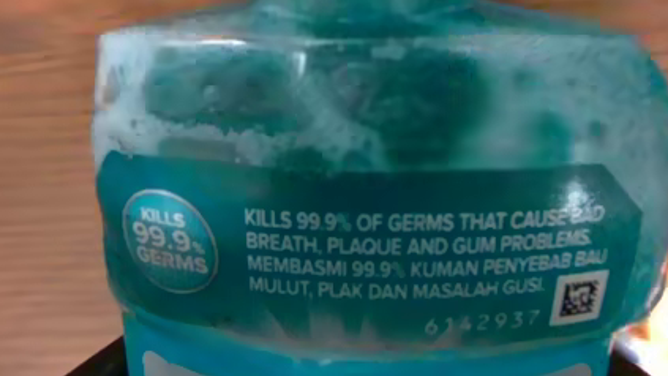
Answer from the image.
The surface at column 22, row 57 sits 14.1 cm from the camera.
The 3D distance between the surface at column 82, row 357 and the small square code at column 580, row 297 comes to 14.4 cm.
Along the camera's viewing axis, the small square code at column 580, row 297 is 5.6 cm out.
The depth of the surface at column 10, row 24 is 14.0 cm.
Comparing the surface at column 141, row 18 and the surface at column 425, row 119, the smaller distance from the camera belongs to the surface at column 425, row 119.
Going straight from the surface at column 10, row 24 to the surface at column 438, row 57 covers 13.6 cm.
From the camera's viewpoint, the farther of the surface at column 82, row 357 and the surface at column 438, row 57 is the surface at column 82, row 357.
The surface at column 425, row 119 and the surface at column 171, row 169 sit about 2.7 cm from each other.
